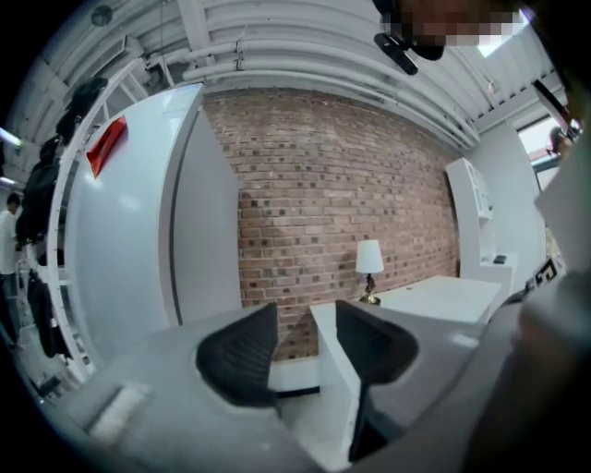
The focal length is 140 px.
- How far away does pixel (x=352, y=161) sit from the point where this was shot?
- Roughly 92.1 cm.
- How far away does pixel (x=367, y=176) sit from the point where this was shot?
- Roughly 93.0 cm.
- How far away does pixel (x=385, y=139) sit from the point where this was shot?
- Roughly 102.3 cm.
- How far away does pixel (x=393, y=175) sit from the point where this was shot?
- Roughly 98.4 cm.
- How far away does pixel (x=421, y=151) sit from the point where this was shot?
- Roughly 112.3 cm.
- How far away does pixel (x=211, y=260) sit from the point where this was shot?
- Roughly 36.7 cm.
